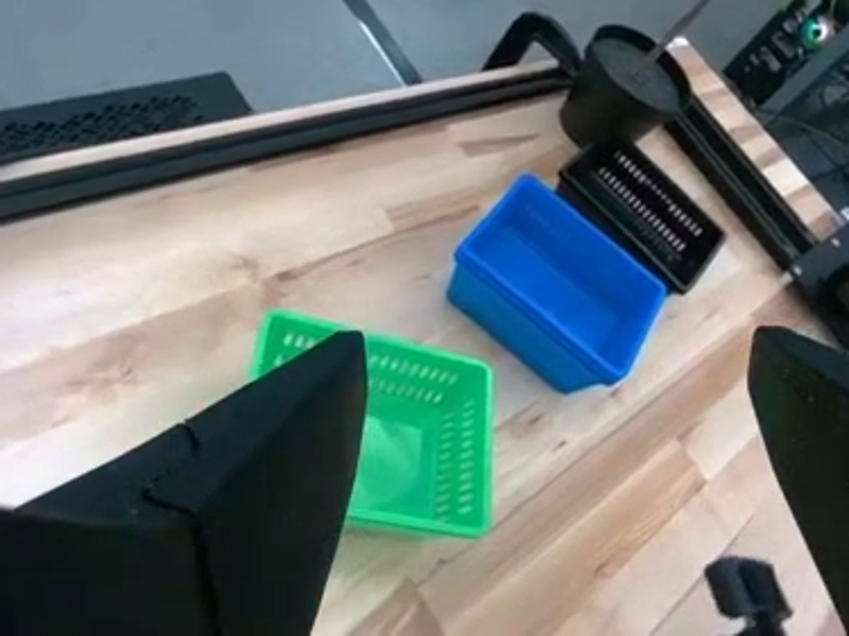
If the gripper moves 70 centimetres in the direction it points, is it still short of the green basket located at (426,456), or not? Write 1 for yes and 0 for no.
0
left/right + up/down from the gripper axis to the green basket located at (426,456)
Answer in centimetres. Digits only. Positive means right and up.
[-5.5, -25.4]
